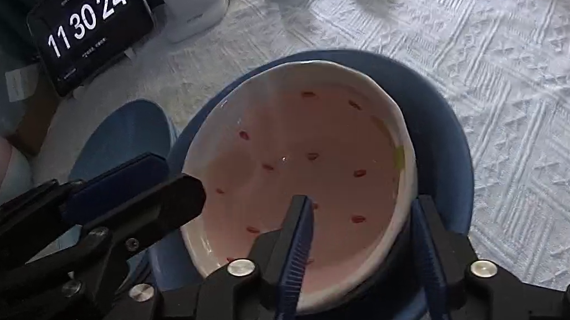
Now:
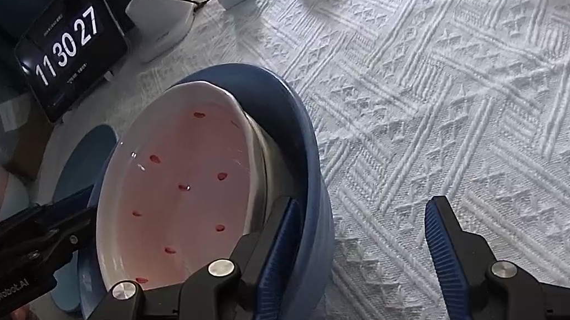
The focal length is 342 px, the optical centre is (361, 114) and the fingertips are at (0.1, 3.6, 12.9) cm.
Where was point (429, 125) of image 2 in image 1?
[494, 121]
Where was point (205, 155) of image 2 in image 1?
[300, 135]
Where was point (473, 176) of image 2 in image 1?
[534, 164]
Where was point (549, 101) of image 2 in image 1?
out of view
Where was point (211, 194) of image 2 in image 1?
[299, 174]
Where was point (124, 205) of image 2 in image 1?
[209, 181]
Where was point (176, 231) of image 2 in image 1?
[259, 210]
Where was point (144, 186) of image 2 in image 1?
[230, 164]
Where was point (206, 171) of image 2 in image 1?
[295, 153]
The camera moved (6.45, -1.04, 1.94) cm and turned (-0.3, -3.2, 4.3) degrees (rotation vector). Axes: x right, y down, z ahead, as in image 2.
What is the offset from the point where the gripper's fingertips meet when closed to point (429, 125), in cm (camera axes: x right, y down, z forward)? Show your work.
In image 1: (494, 121)
Lens distortion: too large to triangulate
Depth by eye ≈ 19.8 cm
Right of the camera = (x - centre x) * depth / focal length = (429 - 361) * 19.8 / 342 = 3.9 cm
Down from the camera = (y - centre y) * depth / focal length = (125 - 114) * 19.8 / 342 = 0.6 cm
From the fingertips = (right, down, depth) - fingertips = (3.9, 0.6, 19.8) - (0.1, 3.6, 12.9) = (3.8, -3.0, 6.9) cm
Is that point where the fingertips would close? no
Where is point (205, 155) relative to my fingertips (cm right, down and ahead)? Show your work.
In image 1: (300, 135)
Lens distortion: too large to triangulate
Depth by eye ≈ 17.2 cm
Right of the camera ≈ -8.5 cm
Down from the camera ≈ 2.2 cm
From the fingertips = (right, down, depth) - fingertips = (-8.5, 2.2, 17.2) - (0.1, 3.6, 12.9) = (-8.6, -1.4, 4.3) cm
Is that point where the fingertips would close? no
